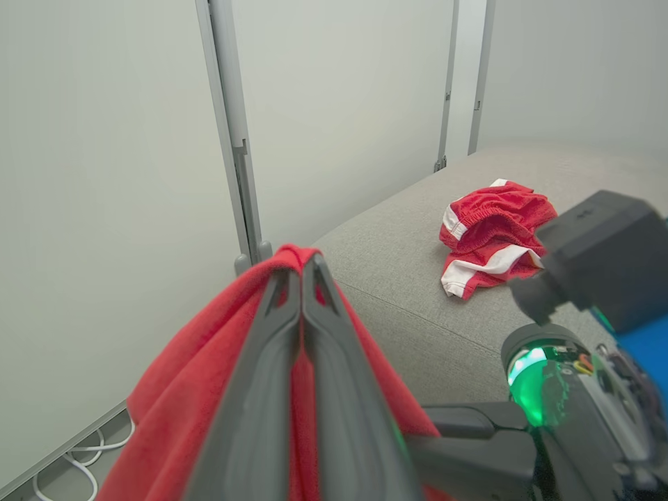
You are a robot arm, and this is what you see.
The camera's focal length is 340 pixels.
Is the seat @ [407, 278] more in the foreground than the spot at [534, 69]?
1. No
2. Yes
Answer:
2
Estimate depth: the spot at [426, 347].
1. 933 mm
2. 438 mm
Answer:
2
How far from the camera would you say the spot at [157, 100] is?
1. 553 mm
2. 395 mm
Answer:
1
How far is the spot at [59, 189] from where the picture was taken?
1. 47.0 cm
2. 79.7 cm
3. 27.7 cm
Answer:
1
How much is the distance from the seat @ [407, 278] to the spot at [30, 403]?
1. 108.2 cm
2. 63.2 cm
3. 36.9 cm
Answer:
2
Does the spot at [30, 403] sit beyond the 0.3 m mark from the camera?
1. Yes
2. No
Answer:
1
